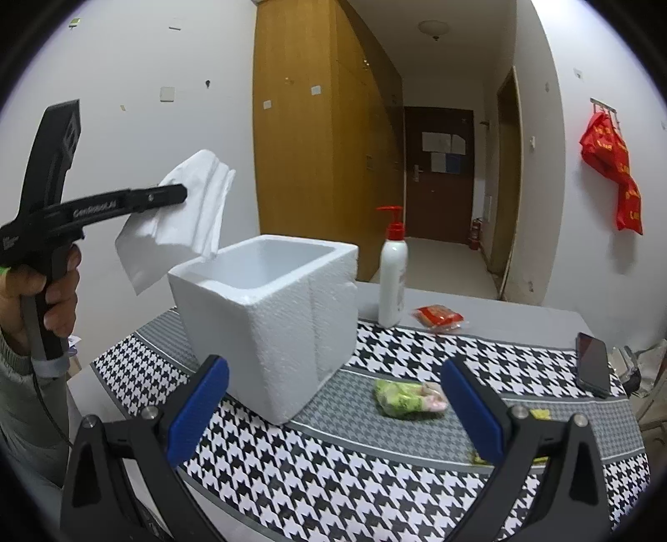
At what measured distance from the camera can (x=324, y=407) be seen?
0.280 m

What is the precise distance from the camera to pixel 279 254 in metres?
0.369

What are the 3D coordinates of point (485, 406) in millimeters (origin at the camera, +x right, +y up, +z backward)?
(51, -42, -68)

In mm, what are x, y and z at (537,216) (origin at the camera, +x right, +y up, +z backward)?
(1266, 418, -1171)

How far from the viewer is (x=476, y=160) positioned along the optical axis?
114.70 inches

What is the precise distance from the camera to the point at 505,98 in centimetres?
157.2

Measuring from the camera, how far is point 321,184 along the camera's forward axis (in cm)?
143.6

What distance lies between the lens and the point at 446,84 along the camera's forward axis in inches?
101.91

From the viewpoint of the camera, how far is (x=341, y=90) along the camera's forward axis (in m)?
1.261

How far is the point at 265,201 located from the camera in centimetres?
164.0

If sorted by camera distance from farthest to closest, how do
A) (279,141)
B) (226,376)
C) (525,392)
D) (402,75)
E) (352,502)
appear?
1. (402,75)
2. (279,141)
3. (525,392)
4. (352,502)
5. (226,376)

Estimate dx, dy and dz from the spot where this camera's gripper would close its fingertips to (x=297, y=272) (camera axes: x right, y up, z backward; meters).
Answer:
(-0.035, 0.047, -0.107)

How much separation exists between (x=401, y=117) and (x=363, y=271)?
247.3 cm

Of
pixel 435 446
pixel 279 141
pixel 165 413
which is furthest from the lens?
pixel 279 141

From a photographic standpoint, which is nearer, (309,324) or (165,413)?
(165,413)

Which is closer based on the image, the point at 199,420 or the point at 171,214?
the point at 199,420

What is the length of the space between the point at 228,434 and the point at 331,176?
4.603ft

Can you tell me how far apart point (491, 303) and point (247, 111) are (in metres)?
1.732

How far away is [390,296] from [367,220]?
1.789 metres

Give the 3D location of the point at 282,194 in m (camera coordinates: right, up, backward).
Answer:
(-0.332, 0.579, -1.566)

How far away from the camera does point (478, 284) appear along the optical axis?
2264 mm

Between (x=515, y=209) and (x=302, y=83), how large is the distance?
7.484ft

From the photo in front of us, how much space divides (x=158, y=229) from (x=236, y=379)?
173 mm

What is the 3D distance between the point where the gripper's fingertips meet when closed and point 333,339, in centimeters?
17.5

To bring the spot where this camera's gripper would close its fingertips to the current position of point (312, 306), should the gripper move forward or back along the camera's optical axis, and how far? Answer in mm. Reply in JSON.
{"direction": "forward", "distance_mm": 121}

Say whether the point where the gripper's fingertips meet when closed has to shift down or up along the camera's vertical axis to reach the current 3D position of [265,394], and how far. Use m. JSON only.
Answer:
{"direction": "down", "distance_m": 0.070}

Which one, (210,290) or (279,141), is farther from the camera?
(279,141)
